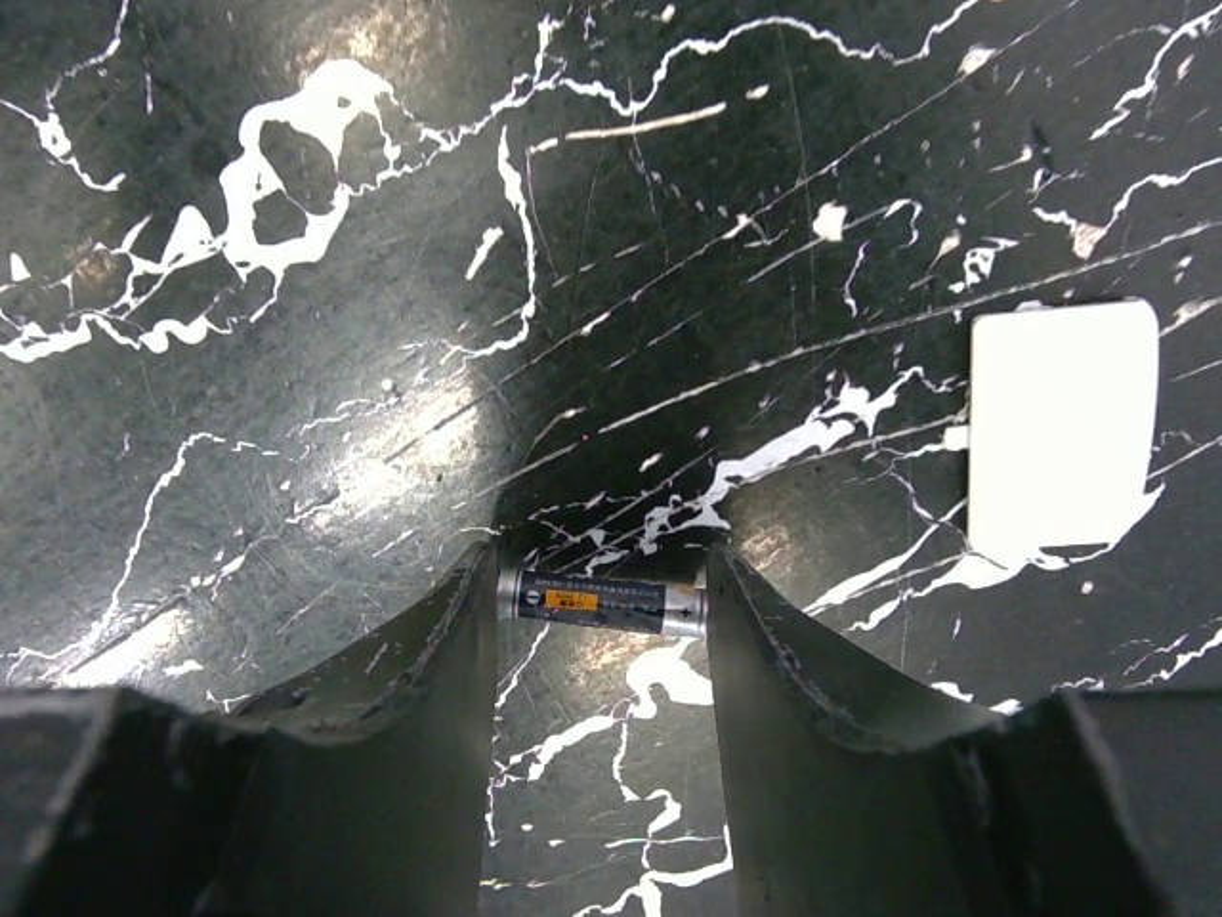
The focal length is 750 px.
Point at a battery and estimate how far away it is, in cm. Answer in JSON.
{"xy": [638, 606], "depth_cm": 14.9}
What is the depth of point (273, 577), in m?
0.159
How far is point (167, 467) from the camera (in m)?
0.151
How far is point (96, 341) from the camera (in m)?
0.143
